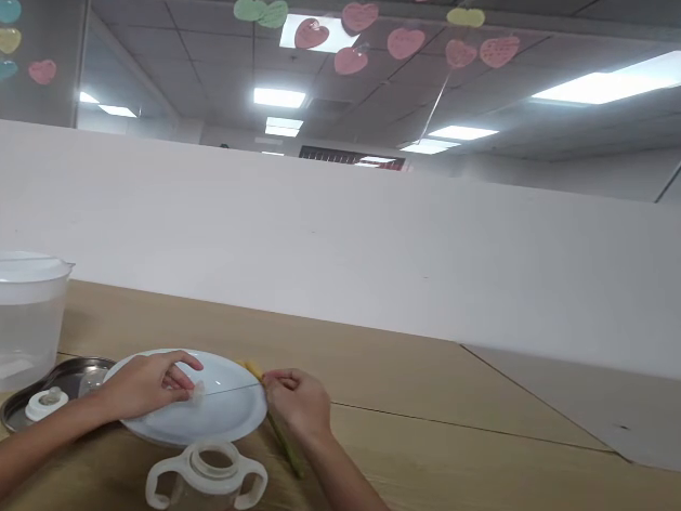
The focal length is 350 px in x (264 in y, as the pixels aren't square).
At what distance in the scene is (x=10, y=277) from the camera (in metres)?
0.293

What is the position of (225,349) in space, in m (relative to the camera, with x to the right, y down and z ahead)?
(-0.228, 0.262, 0.683)

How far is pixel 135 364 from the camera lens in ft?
0.925

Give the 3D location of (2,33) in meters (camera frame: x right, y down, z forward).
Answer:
(-0.729, -0.682, 0.580)

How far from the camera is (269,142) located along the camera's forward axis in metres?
5.667

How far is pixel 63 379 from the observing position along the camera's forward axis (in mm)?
382

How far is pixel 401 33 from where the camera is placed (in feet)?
2.705

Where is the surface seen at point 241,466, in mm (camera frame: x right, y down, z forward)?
(-77, 232, 271)

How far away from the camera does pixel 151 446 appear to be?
1.099 feet

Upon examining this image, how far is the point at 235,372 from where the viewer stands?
0.450 metres

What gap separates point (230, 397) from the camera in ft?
1.398

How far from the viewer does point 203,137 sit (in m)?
4.752
